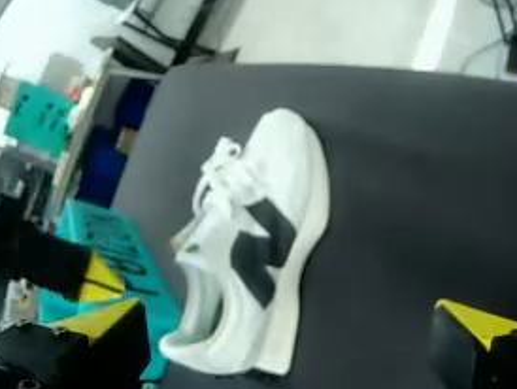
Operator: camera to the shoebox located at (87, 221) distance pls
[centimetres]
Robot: 70.3
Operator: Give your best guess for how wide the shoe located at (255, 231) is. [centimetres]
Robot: 12.1
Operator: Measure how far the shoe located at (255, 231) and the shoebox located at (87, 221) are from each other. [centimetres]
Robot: 50.8
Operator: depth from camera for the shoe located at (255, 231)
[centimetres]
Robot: 35.8
